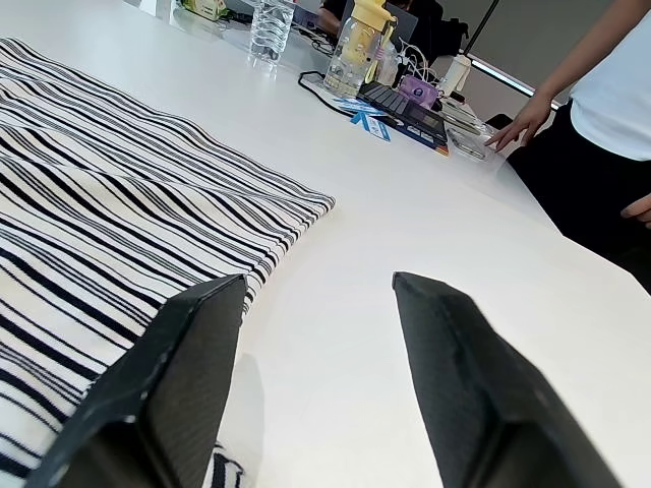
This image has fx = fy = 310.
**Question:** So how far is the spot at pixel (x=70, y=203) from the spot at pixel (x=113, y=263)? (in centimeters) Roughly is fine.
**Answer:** 5 centimeters

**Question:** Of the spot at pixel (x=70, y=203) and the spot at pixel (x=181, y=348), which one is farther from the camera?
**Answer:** The spot at pixel (x=70, y=203)

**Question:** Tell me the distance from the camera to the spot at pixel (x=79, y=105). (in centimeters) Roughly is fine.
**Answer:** 24 centimeters

